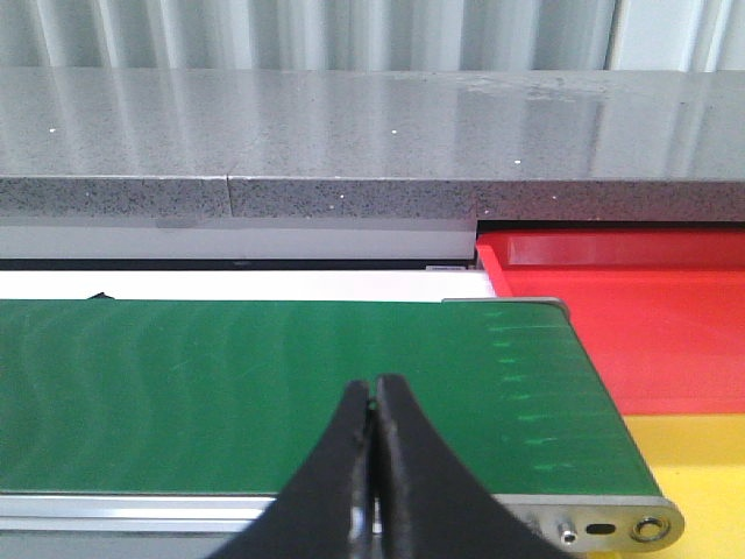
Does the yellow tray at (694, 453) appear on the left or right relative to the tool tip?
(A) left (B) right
(B)

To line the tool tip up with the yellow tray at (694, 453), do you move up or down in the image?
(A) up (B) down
(B)

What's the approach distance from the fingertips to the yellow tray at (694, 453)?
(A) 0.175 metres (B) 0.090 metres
(A)

